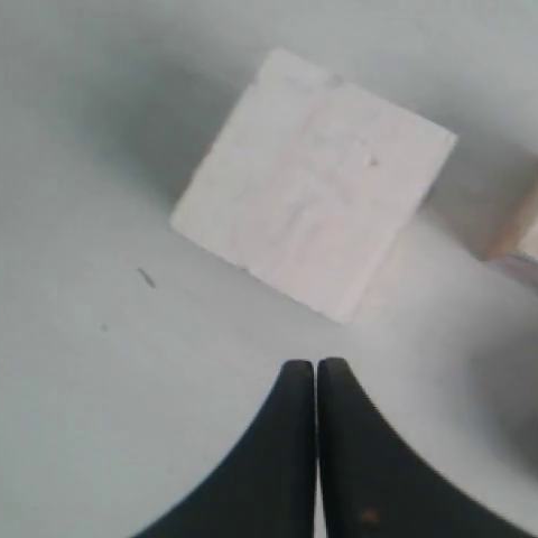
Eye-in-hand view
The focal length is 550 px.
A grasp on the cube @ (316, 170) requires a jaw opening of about 75 millimetres.
